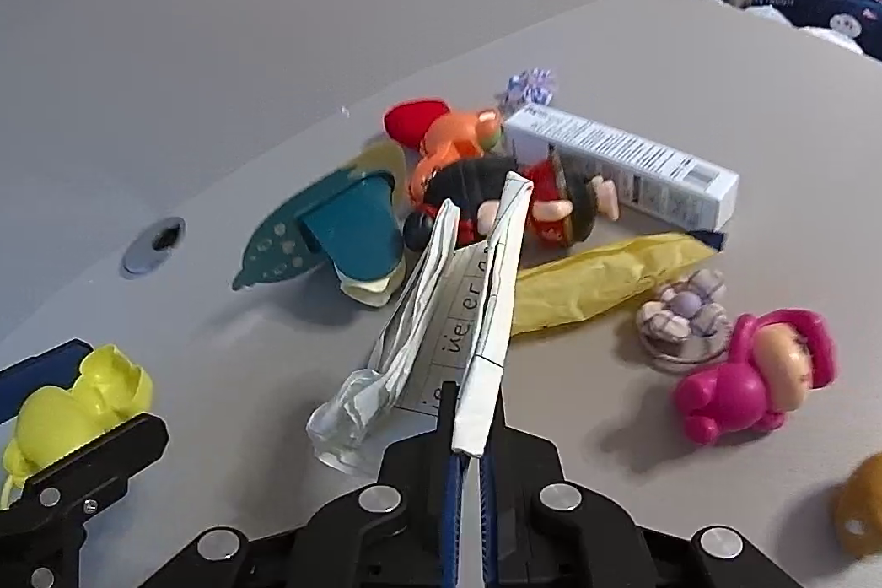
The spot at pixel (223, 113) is 5.0 centimeters above the table.
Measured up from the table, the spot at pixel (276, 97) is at 4.0 centimeters.
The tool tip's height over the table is 7.2 centimeters.
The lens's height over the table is 18.9 centimeters.
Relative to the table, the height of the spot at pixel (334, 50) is 5.5 centimeters.
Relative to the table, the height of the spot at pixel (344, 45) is 5.5 centimeters.
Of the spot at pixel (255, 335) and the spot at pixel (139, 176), the spot at pixel (139, 176) is higher.
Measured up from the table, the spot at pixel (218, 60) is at 9.2 centimeters.
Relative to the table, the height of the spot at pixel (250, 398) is 0.0 centimeters.
